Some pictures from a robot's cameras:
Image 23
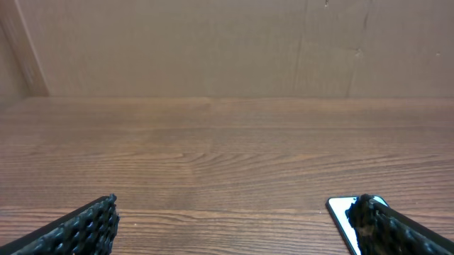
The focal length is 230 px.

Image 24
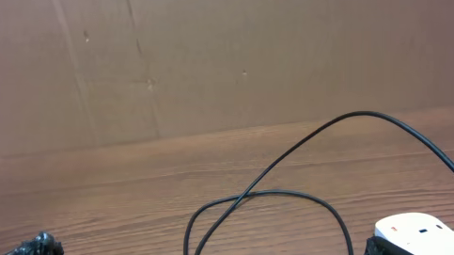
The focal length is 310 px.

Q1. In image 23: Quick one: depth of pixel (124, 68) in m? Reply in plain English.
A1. Approximately 0.586 meters.

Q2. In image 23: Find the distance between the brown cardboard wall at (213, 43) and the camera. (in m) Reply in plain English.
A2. Estimated at 0.553 meters.

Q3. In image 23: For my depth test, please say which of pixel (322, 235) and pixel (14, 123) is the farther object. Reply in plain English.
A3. Pixel (14, 123), by depth.

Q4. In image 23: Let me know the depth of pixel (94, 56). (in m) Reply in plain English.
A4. Roughly 0.572 meters from the viewpoint.

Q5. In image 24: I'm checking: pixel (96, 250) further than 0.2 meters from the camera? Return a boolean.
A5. true

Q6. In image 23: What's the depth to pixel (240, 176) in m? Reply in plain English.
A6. It's roughly 0.354 meters from the lens.

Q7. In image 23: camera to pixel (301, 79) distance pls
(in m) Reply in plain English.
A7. Depth: 0.594 meters.

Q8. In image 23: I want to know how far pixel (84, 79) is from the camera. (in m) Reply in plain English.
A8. Maybe 0.603 meters.

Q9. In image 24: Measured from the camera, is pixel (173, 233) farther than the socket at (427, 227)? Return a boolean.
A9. true

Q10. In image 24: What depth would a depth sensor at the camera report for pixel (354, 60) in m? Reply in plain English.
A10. I'd say 0.582 meters.

